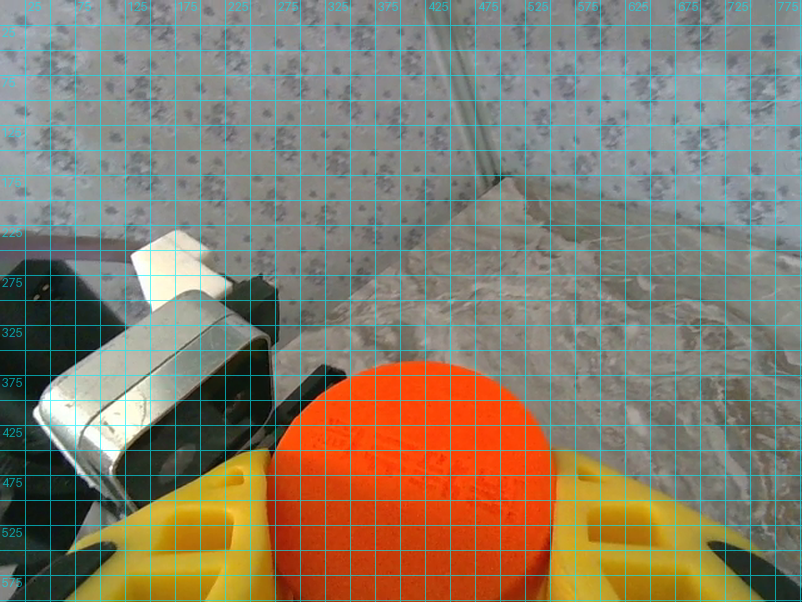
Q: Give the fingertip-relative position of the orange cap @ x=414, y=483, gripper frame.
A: Right by 0.1 cm, up by 1.1 cm, back by 1.0 cm
